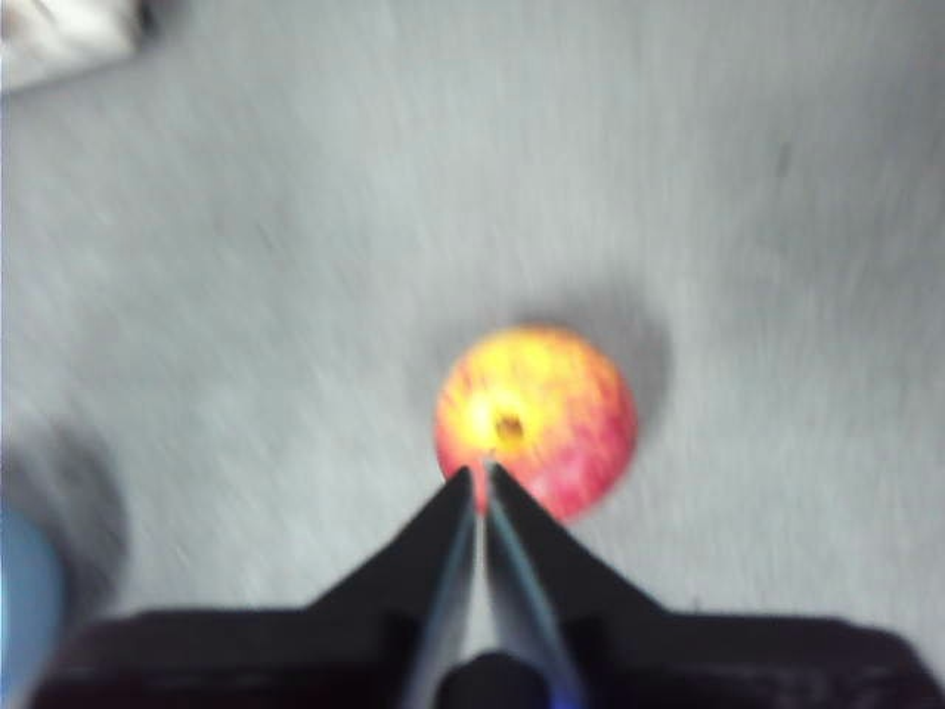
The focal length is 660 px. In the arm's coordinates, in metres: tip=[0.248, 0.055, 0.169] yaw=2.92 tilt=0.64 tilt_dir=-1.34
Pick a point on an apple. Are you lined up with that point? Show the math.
Apple: pixel (536, 402)
Going straight down, the gripper lands at: (572, 483)
Error right in the image ≈ -0.011 m
Error up in the image ≈ 0.028 m
Image right, in the arm's axes = (cos(yaw), sin(yaw)) = (cos(2.92), sin(2.92)) = (-0.976, 0.220)
Image up, in the arm's axes = (-sin(yaw), cos(yaw)) = (-0.220, -0.976)
Move = error right × image right + error up × image up = -0.011 × (-0.976, 0.220) + 0.028 × (-0.220, -0.976) = (0.005, -0.030) m
Target = tip + move = (0.248, 0.055) + (0.005, -0.030) = (0.253, 0.025) m
Distance to move = √(0.005² + (-0.030)²) = 0.030 m
Lined up (within 0.02 m)? 0.030 ≥ 0.02, so no
